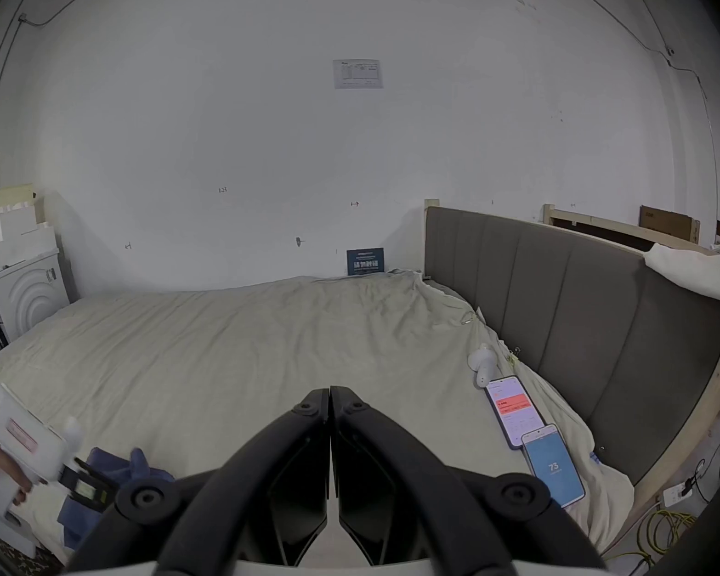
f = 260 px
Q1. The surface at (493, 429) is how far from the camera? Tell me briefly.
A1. The surface at (493, 429) is at a depth of 379 millimetres.

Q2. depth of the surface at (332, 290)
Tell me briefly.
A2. The surface at (332, 290) is at a depth of 1023 millimetres.

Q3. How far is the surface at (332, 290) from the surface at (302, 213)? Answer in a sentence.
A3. Taking depth into account, the surface at (332, 290) and the surface at (302, 213) are 398 millimetres apart.

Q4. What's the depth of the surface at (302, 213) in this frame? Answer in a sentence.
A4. The camera is separated from the surface at (302, 213) by 1133 millimetres.

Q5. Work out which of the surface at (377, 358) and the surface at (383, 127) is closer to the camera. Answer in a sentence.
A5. For the surface at (377, 358) versus the surface at (383, 127), closer to the camera is the surface at (377, 358).

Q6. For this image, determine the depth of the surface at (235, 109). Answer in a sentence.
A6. The surface at (235, 109) has a depth from the camera of 916 millimetres.

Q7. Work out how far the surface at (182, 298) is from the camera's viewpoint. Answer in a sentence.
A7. The surface at (182, 298) lies at roughly 999 millimetres from the camera.

